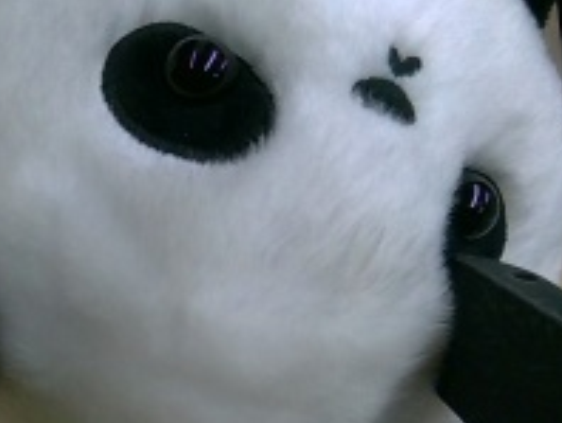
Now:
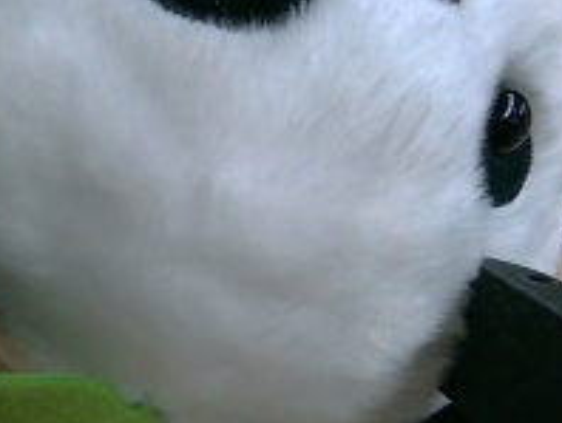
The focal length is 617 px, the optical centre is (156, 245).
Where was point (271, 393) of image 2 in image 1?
out of view
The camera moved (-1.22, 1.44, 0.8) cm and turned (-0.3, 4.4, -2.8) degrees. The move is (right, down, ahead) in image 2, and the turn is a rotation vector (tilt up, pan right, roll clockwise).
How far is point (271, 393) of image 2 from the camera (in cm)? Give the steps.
In image 1: out of view, so can't triangulate
Depth by eye ≈ 7.6 cm
